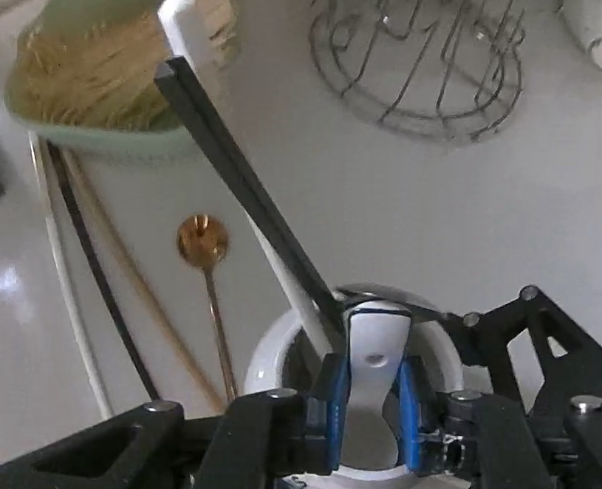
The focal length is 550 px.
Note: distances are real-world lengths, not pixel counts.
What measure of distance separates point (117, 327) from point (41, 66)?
16.9 cm

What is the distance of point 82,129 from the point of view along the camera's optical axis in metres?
0.288

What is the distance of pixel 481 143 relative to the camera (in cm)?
38.7

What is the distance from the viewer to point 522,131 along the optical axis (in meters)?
0.397

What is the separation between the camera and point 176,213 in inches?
13.58

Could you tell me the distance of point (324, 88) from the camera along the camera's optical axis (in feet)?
1.288

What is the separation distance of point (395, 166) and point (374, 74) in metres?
0.080

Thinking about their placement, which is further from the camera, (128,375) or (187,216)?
(187,216)

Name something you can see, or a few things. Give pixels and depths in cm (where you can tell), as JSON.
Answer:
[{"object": "white spoon", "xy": [376, 360], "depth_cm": 14.0}, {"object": "gold spoon", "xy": [206, 250], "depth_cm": 32.6}, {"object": "wire glass rack", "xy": [420, 65]}]

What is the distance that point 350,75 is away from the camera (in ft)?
1.297

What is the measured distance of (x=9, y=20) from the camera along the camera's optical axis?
401 mm

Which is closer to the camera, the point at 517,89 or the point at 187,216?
the point at 187,216

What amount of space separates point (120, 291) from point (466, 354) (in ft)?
0.673

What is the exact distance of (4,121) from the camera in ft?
1.179

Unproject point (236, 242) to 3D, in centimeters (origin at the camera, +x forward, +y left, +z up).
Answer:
(34.1, 4.0, 0.1)

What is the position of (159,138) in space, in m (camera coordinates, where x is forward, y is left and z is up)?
(0.292, 0.078, 0.057)

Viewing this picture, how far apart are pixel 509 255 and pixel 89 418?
0.938 feet

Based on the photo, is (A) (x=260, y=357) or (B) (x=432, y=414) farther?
(A) (x=260, y=357)
